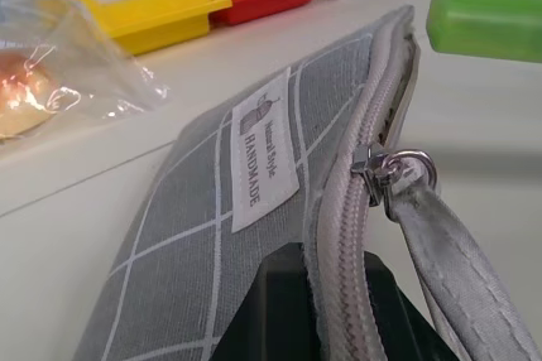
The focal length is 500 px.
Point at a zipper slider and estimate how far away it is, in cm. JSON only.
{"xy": [382, 167], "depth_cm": 8.7}
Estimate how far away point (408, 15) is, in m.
0.158
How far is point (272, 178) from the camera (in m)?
0.134
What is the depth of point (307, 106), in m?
0.140
